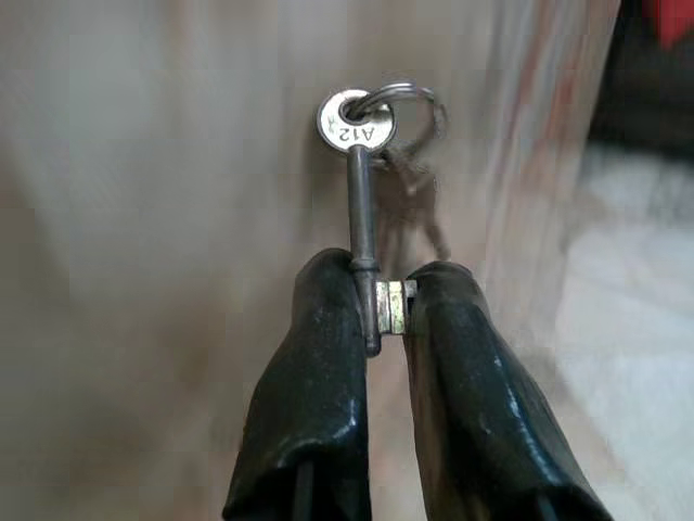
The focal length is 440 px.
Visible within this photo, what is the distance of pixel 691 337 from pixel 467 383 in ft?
3.403

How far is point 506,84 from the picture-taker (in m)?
0.259

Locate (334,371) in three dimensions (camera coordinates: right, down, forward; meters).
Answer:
(-0.002, 0.015, 0.062)

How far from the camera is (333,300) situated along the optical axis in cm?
7.9

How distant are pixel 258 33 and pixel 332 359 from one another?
0.232ft

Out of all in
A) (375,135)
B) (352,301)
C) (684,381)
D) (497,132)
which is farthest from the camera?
(684,381)

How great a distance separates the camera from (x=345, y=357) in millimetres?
65

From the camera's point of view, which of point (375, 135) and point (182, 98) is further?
point (375, 135)

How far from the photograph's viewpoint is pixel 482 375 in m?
0.062

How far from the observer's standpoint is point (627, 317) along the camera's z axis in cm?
88.8

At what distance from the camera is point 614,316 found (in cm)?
89.3

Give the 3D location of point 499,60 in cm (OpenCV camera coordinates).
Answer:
(8.2, -10.9, 23.4)

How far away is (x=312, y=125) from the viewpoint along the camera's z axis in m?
0.116

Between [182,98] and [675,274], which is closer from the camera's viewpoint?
[182,98]

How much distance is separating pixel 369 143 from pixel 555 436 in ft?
0.243

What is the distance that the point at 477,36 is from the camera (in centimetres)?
19.4

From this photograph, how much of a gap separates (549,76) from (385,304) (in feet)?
1.055

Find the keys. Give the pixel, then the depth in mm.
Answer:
[373,136], 107 mm
